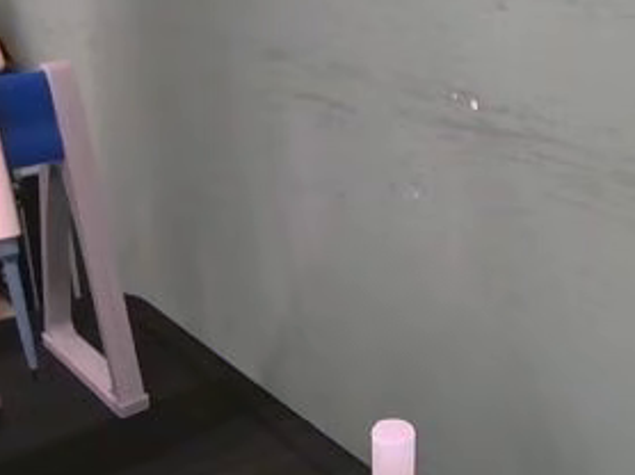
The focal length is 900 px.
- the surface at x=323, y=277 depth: 1163 mm
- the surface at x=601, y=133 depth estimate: 750 mm
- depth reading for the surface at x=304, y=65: 1076 mm
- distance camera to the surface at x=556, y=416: 880 mm
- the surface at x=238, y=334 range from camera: 1409 mm
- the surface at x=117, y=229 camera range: 1719 mm
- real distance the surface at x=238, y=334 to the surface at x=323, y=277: 295 mm
